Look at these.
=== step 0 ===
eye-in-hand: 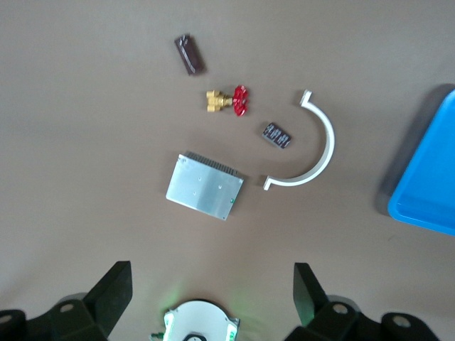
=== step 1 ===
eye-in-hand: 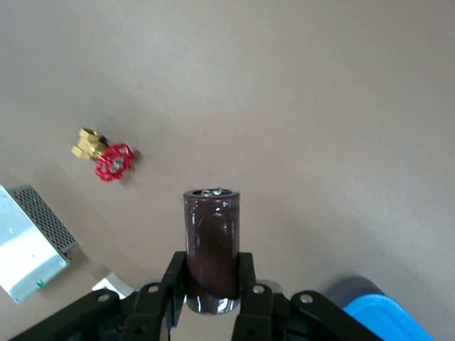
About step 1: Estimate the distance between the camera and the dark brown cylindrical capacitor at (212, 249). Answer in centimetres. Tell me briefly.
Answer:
Maybe 14.0 centimetres.
